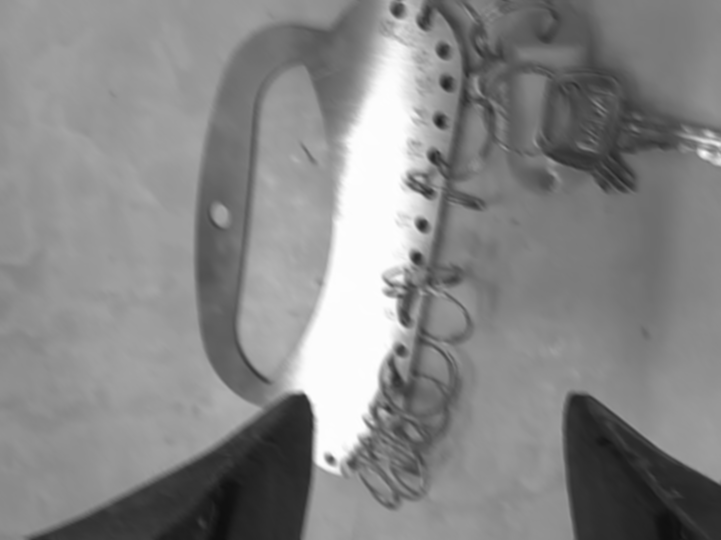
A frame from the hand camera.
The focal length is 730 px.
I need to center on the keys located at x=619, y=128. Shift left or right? Right.
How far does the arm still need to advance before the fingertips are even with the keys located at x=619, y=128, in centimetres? 7.8 cm.
